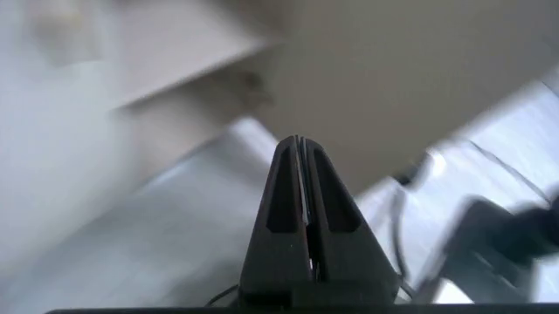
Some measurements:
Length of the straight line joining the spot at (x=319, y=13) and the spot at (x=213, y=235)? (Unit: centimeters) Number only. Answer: 57.4
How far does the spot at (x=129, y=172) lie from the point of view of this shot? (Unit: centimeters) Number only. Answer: 53.3
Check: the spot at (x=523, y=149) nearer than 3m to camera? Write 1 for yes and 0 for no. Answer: 1
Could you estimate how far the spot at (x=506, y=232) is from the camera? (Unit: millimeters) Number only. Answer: 462
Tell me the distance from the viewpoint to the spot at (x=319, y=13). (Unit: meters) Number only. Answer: 0.509
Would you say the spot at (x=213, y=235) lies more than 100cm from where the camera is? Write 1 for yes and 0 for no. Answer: 0
